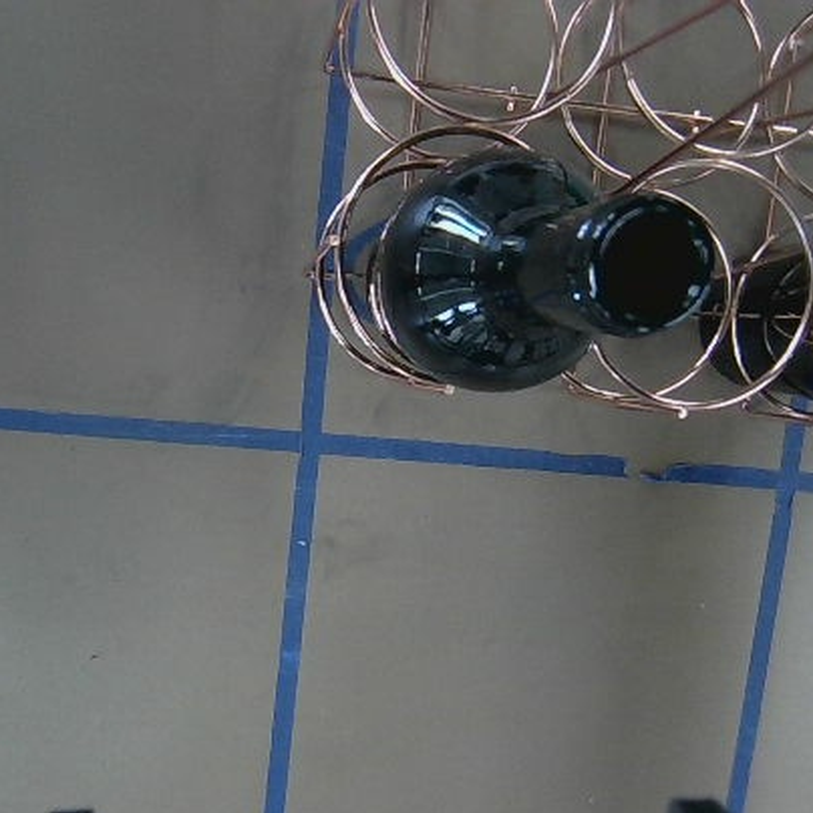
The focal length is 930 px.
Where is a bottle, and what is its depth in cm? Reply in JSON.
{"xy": [506, 266], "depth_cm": 24.1}
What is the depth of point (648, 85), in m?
0.426
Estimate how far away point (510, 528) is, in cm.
45.0
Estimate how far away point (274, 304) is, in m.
0.426
